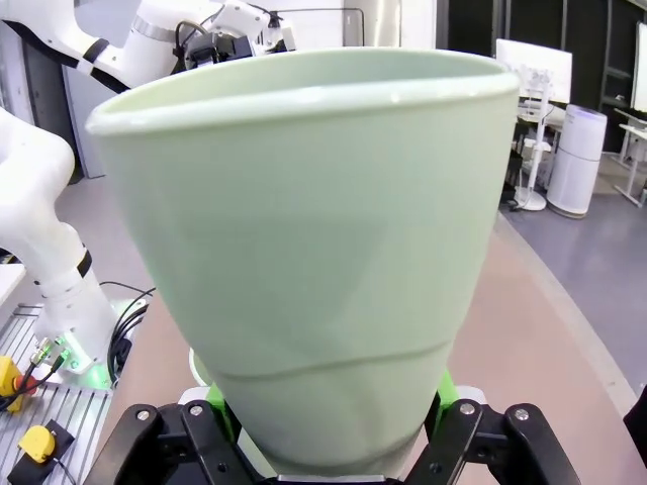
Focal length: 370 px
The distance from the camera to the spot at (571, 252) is 2.09 m.
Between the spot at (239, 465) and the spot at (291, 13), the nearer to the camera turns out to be the spot at (239, 465).
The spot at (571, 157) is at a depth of 2.26 m.
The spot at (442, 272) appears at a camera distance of 0.07 m.
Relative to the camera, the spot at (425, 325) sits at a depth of 0.07 m.
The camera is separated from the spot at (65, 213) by 2.80 m.
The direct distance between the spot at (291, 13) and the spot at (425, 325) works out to 3.92 m.
